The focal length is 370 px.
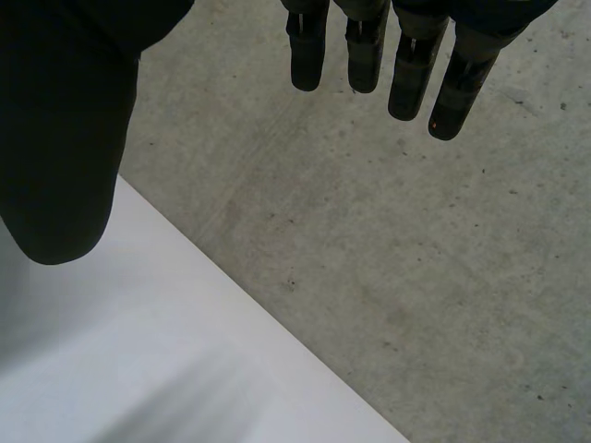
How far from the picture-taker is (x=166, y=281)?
55.7 centimetres

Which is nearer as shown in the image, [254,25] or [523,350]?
[523,350]

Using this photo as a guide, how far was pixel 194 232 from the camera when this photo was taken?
75.2 centimetres

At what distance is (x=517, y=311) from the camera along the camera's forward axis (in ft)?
1.957

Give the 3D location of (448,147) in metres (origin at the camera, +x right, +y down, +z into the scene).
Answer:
(0.267, -0.122, 0.621)

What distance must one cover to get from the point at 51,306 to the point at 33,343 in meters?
0.053

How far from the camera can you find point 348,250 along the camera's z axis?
0.669 metres

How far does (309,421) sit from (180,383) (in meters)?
0.203

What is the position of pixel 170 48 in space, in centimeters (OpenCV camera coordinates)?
(-25.7, -35.9, 76.1)

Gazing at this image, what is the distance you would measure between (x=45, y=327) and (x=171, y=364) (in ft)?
0.444

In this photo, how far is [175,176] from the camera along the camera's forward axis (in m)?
0.762

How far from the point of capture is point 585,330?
57.1cm

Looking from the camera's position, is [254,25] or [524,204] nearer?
[524,204]

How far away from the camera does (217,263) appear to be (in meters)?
0.739

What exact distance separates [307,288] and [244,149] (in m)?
0.296

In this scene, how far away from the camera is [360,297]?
0.664m

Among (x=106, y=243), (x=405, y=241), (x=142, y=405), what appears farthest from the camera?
(x=405, y=241)

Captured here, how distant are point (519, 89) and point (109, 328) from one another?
2.269 feet

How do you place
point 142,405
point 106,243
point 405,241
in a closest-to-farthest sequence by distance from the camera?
point 142,405
point 106,243
point 405,241

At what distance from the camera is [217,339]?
519 mm

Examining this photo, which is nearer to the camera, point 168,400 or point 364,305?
point 168,400

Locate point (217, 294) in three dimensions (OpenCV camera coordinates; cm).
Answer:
(-13.0, 13.3, 63.3)

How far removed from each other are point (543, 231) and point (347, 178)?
1.085 ft
